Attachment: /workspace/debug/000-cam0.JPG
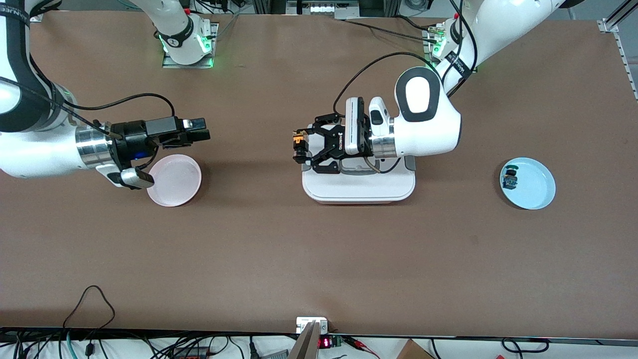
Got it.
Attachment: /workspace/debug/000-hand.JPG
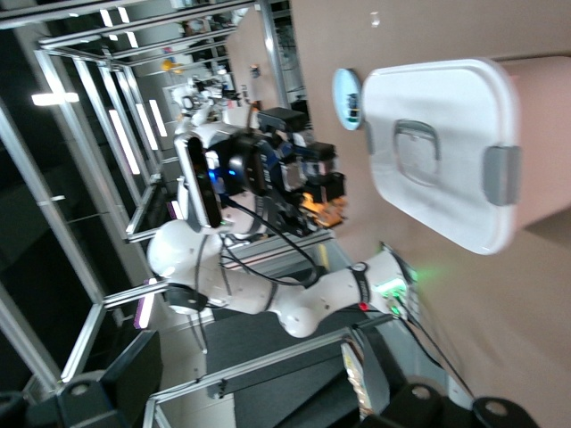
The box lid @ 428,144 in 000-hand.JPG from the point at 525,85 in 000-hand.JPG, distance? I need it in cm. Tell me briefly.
approx 13.5cm

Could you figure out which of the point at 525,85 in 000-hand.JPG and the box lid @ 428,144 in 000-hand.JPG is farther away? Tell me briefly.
I think the box lid @ 428,144 in 000-hand.JPG.

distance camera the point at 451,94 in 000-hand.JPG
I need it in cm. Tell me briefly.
Depth: 39.7cm.

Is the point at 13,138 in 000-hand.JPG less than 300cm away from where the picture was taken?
Yes.

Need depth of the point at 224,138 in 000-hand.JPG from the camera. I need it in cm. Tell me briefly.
It's roughly 42.8cm from the lens.

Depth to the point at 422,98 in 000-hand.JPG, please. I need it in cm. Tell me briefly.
I'd estimate 45.5cm.

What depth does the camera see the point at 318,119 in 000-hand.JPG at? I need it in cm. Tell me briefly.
The point at 318,119 in 000-hand.JPG sits about 143.4cm away.

